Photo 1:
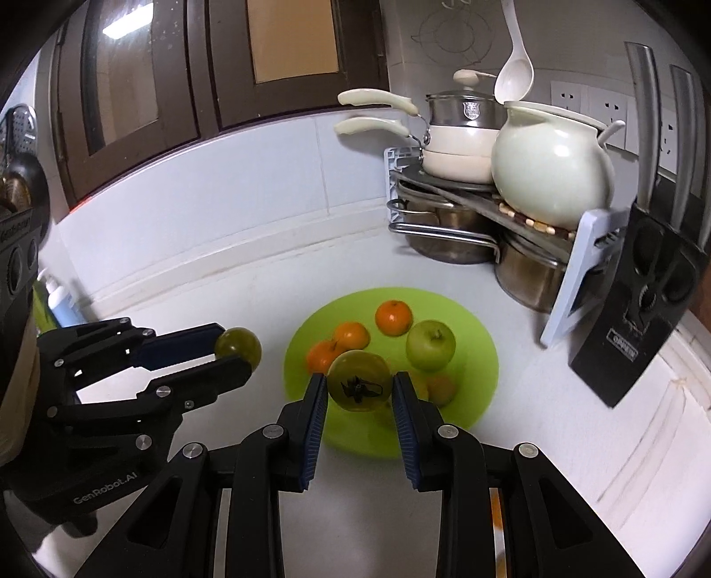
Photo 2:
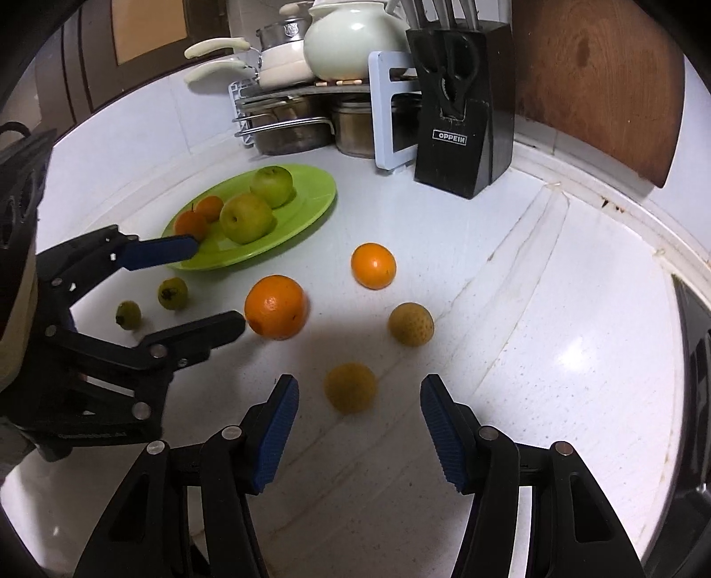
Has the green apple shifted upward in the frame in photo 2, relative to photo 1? Yes.
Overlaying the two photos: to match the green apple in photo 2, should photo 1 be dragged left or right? Left.
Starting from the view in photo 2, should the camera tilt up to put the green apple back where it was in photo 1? Yes.
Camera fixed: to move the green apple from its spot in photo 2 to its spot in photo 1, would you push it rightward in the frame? Yes.
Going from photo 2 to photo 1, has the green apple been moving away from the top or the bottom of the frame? The top.
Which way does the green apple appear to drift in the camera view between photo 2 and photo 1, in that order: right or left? Right.
